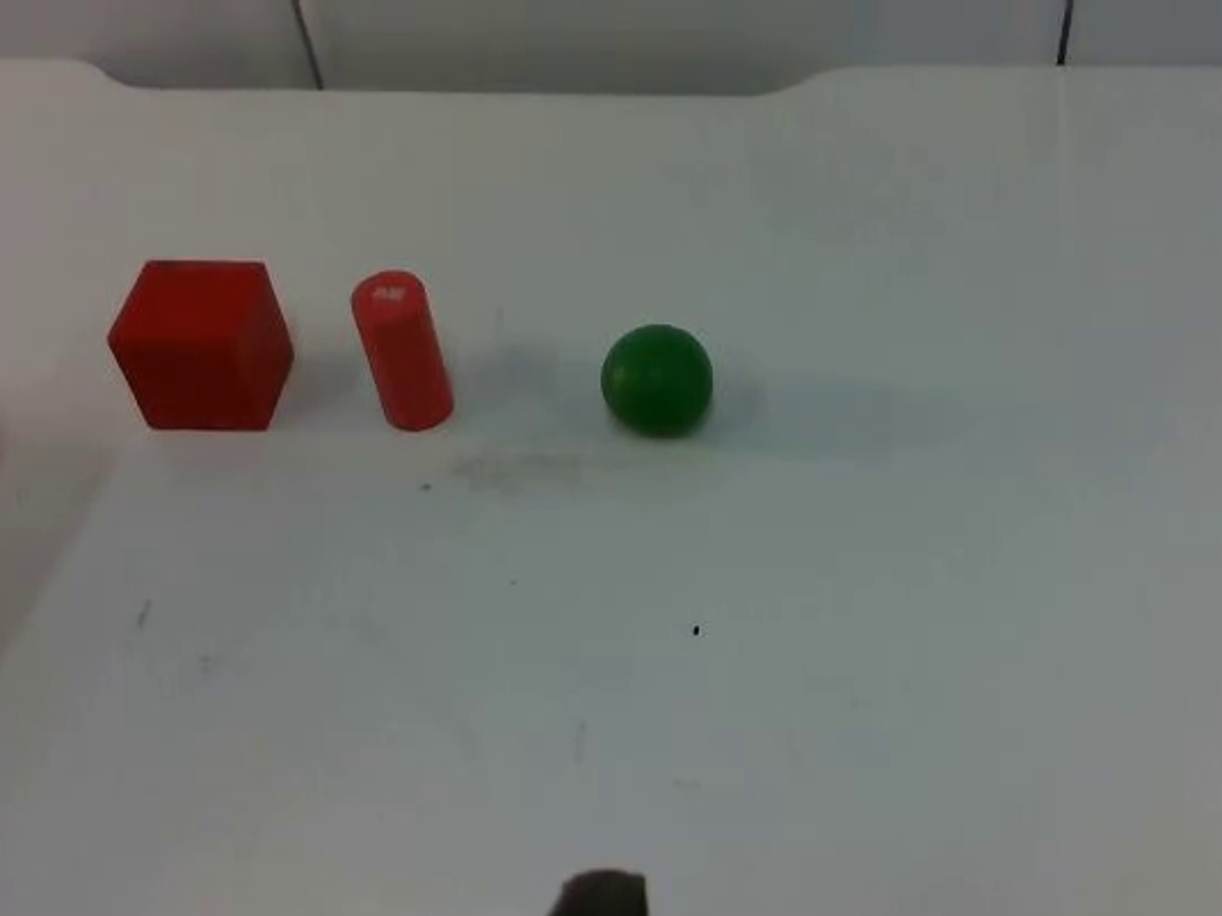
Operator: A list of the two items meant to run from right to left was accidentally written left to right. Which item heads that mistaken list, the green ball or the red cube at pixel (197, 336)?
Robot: the red cube
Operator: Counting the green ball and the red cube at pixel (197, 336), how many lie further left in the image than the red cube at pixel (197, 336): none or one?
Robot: none
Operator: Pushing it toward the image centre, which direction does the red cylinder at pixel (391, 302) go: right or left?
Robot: right
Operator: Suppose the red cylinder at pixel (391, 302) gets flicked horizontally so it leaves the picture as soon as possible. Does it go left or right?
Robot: left
